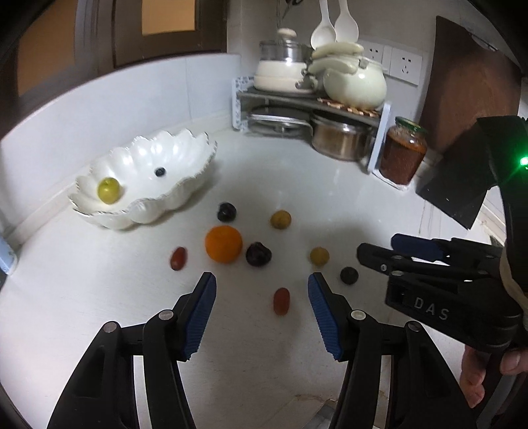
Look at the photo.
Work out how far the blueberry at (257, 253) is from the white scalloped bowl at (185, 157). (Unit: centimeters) 27.5 cm
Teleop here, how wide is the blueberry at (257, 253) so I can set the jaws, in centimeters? 2.8 cm
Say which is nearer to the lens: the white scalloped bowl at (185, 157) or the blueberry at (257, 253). the blueberry
